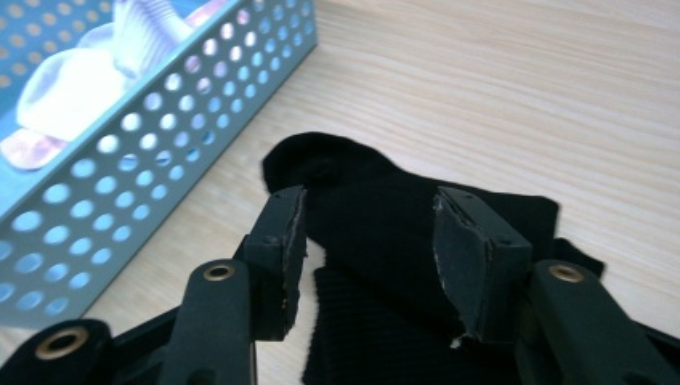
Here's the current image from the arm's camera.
Q1. Need depth of the basket wall at pixel (161,145) from the camera. Report lengths in cm. Roughly is fine. Digits only.
A1. 19

Q2. Tell me how far into the scene point (326,336) sits, measured from the camera. Report lengths in cm. Roughly is fine. Digits only.
A2. 17

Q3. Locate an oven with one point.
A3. Not found

Q4. Identify whichever of point (77,294) and point (429,105) lies farther from the camera.
A4. point (429,105)

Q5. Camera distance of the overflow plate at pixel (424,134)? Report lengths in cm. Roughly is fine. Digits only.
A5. No overflow plate in this image

